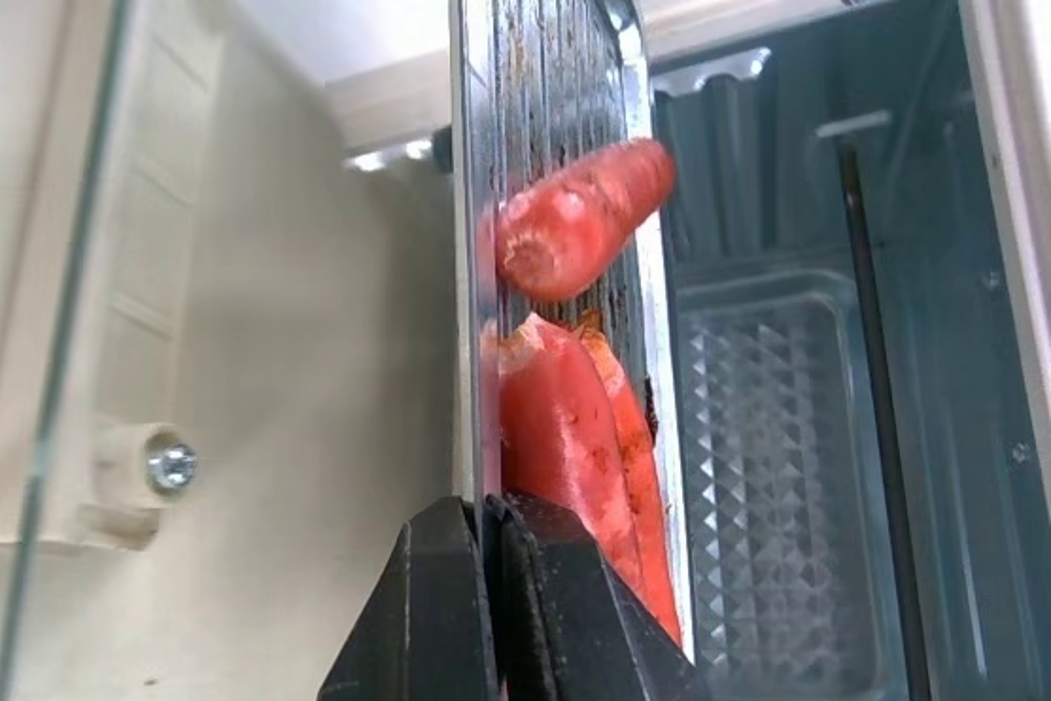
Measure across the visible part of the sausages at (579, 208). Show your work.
Real span ≈ 2.0 cm
Opposite edges: (552, 172), (616, 258)
Apparent span = √((616 − 552)² + (258 − 172)²) = 107 px
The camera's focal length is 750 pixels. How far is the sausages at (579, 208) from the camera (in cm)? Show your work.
Distance = focal length × real span / apparent span = 750 × 2.0 / 107 = 14.0 cm
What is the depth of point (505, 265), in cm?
12.4
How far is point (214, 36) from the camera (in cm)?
21.1
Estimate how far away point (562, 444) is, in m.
0.107
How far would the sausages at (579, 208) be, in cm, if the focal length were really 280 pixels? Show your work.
Distance = focal length × real span / apparent span = 280 × 2.0 / 107 = 5.2 cm
